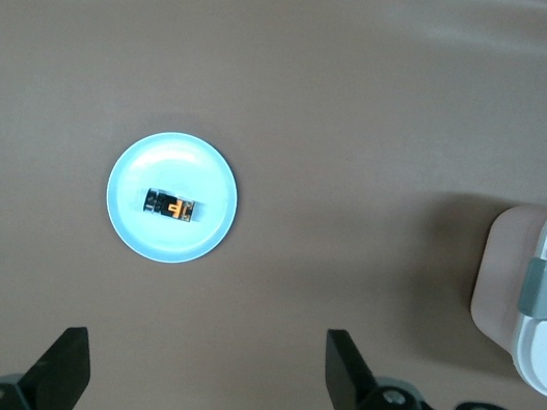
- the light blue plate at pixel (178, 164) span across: 0.187m
